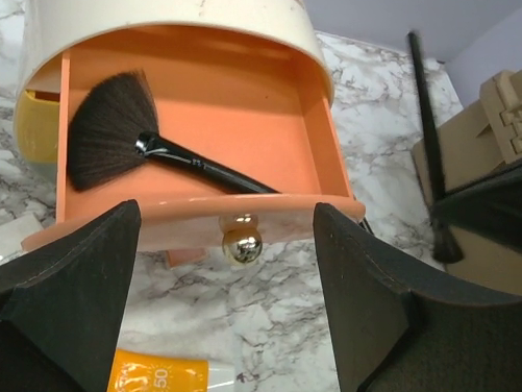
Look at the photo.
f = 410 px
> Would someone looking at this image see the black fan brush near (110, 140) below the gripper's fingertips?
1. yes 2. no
2.
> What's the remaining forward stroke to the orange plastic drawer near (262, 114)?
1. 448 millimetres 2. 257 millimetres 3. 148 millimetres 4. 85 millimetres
3.
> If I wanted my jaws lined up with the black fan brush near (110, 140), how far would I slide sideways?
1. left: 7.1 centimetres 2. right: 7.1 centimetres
1.
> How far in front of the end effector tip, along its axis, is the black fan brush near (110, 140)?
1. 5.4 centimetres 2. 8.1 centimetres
2.
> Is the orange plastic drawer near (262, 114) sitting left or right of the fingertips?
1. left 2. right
2.
